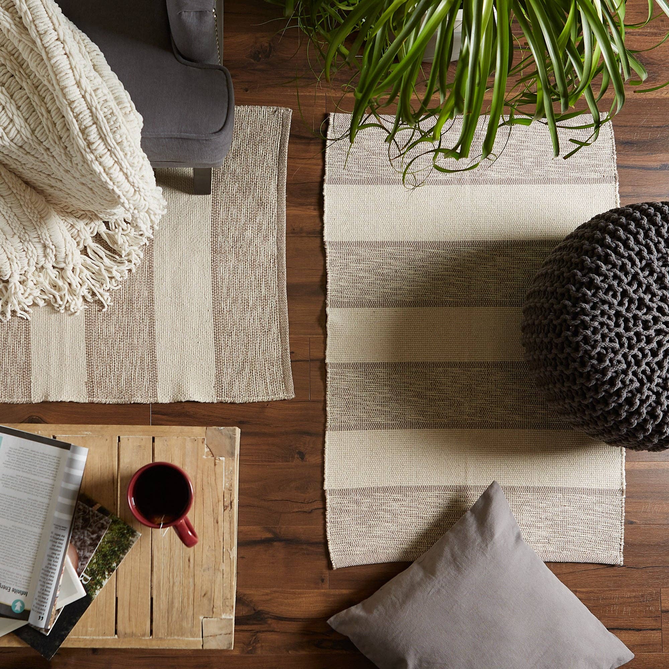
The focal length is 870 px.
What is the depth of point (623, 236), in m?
1.332
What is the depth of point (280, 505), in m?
1.552
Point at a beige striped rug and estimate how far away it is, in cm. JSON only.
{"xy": [455, 352], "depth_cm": 159.2}
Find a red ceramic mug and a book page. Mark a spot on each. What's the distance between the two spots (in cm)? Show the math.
Red ceramic mug: at (163, 499), depth: about 122.8 cm
Book page: at (57, 536), depth: about 127.3 cm
Offset across the image: about 17.5 cm
Depth offset = 127.3 - 122.8 = 4.5 cm
Total distance = sqrt(offset across the image^2 + depth offset^2) = sqrt(17.5^2 + 4.5^2) = 18.1 cm
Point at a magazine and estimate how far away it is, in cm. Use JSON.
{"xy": [90, 581], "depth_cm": 128.0}
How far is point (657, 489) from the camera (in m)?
1.592
